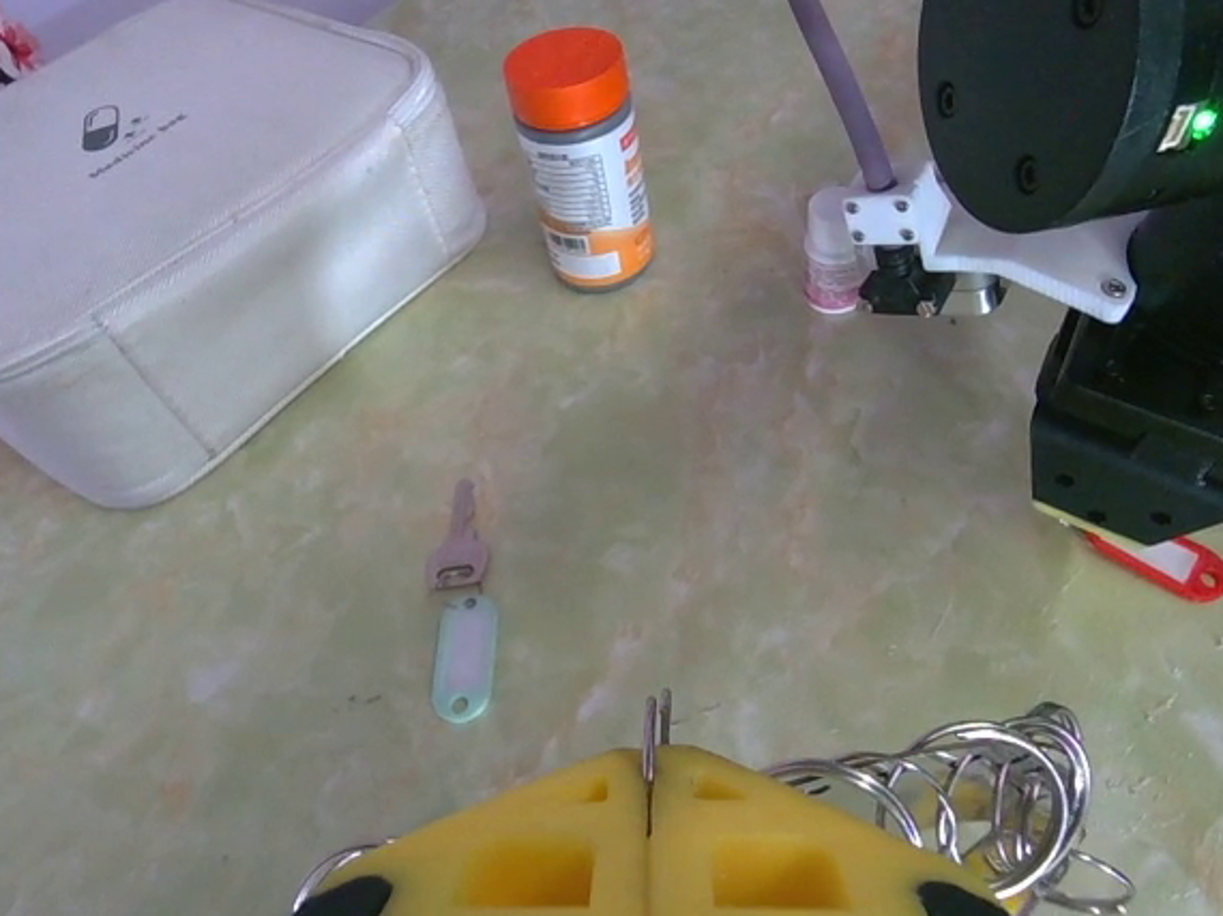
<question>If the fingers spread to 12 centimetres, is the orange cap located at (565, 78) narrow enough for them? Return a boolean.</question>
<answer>True</answer>
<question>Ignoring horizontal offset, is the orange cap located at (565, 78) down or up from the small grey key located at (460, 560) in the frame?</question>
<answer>Up.</answer>
